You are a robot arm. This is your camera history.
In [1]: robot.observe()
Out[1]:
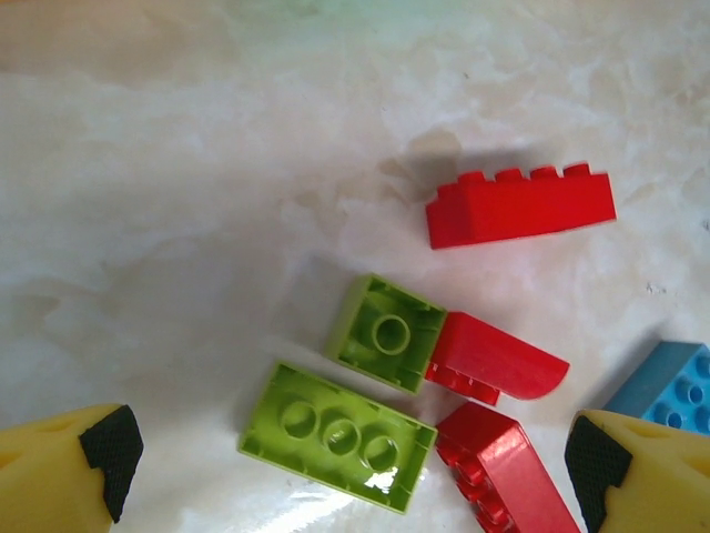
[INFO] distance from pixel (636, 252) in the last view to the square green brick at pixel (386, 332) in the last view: 14 cm
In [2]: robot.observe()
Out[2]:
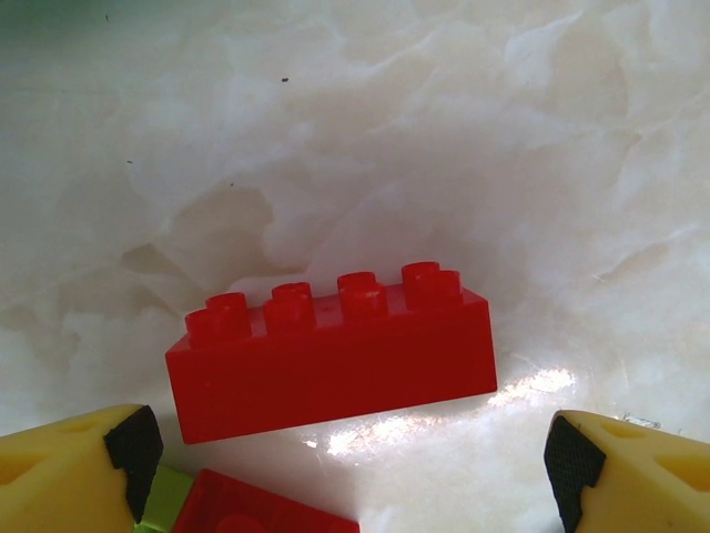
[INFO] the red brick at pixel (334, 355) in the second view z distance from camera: 8 cm
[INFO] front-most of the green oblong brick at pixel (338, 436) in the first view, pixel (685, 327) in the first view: the green oblong brick at pixel (338, 436) in the first view
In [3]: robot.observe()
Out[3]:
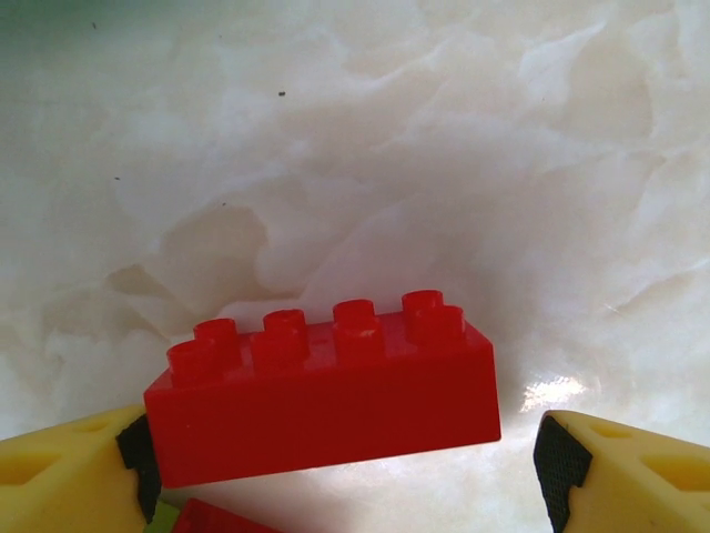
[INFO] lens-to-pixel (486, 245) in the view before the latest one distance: 12 cm
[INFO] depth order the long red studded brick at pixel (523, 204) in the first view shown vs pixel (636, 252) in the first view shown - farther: pixel (636, 252) in the first view shown
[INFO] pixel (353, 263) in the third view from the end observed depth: 17 cm
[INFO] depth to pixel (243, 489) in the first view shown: 15 cm
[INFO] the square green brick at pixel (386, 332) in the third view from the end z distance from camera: 15 cm
